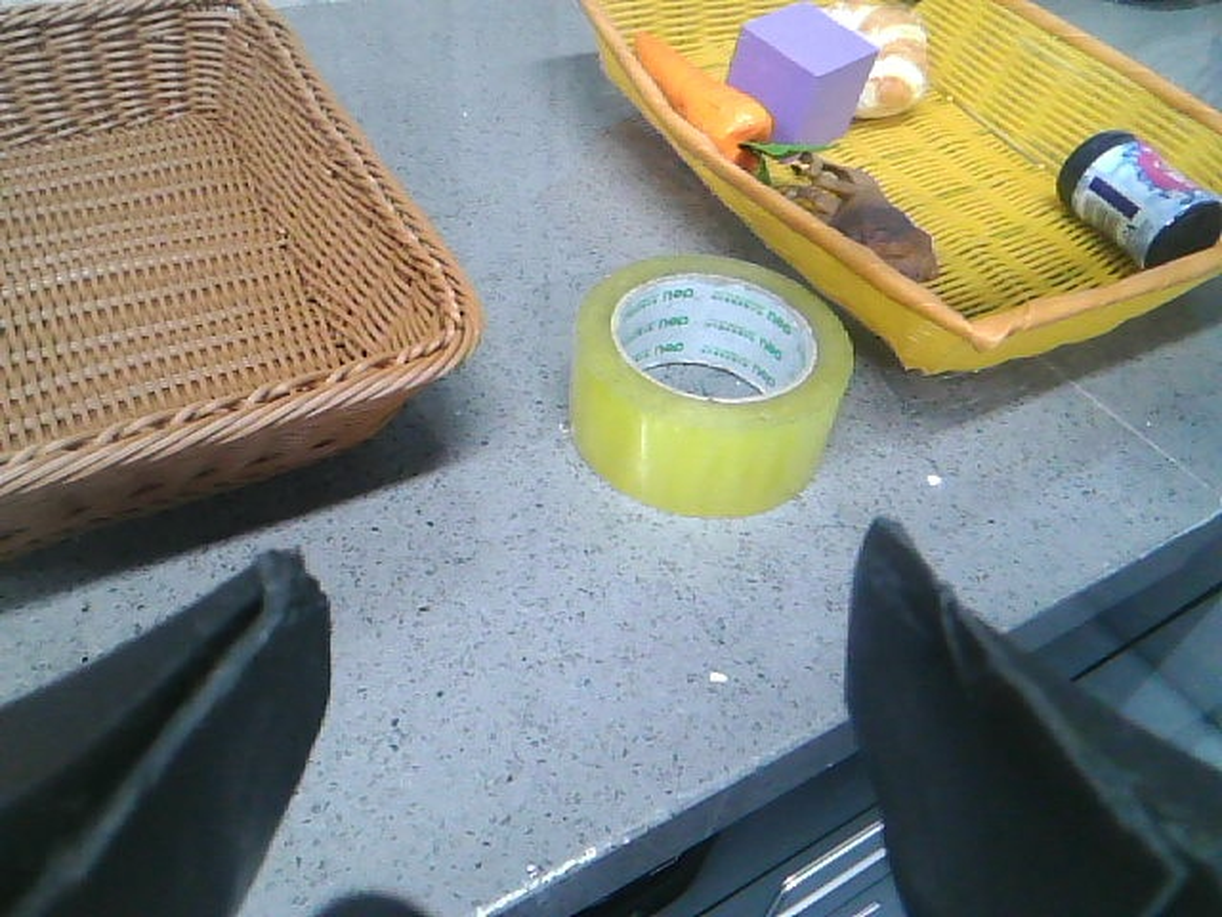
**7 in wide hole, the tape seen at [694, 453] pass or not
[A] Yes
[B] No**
[A] Yes

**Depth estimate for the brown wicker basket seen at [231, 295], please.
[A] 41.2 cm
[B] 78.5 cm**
[A] 41.2 cm

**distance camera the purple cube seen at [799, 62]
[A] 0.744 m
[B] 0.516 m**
[B] 0.516 m

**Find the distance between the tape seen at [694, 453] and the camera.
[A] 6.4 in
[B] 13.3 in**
[B] 13.3 in

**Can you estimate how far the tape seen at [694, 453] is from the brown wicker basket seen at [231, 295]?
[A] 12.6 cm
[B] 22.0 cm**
[B] 22.0 cm

